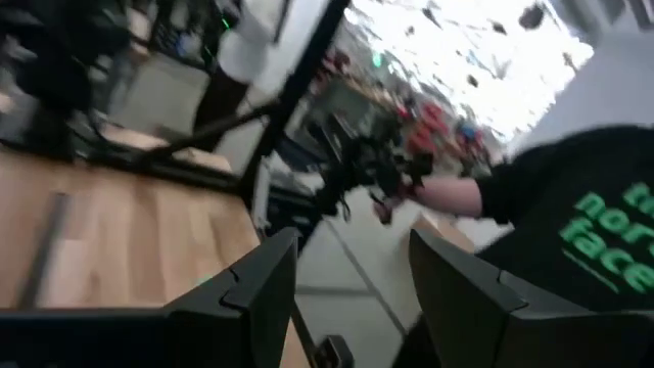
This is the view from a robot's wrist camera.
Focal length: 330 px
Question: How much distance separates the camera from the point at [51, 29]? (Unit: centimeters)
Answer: I'd estimate 37.8 centimeters.

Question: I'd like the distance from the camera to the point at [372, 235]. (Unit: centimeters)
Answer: Looks like 277.1 centimeters.

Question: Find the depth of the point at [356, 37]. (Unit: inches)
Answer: I'd say 157.7 inches.

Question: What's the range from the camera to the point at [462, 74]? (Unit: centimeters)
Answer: Roughly 399.9 centimeters.

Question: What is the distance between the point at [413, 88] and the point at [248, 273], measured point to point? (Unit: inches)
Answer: Approximately 172.4 inches.

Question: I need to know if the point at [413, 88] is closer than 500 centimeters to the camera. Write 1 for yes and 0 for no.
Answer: 1

